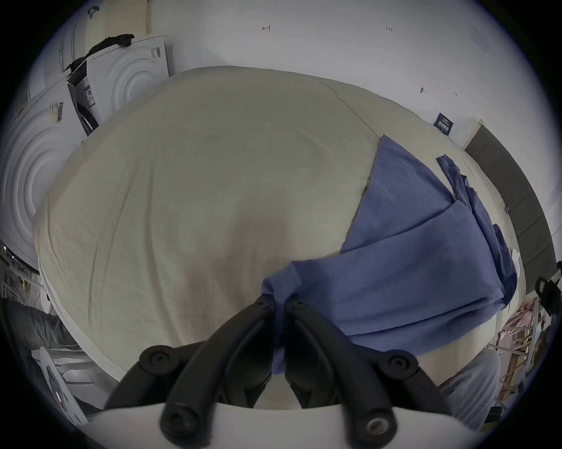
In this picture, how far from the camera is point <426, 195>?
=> 193 millimeters
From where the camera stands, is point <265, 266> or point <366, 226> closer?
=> point <265, 266>
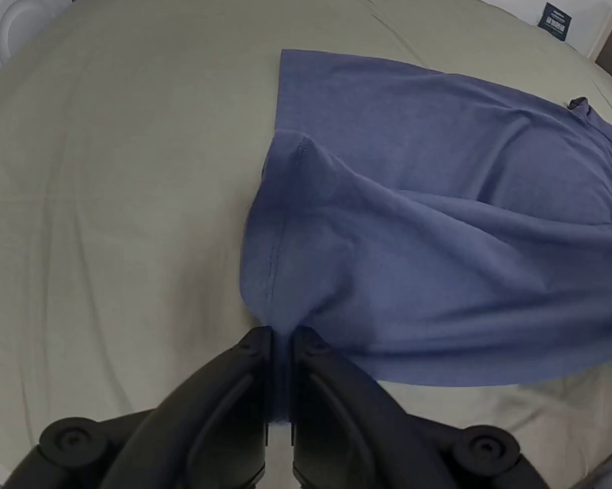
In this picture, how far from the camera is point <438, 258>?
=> 169 millimeters
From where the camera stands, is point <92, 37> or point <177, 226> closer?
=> point <177, 226>
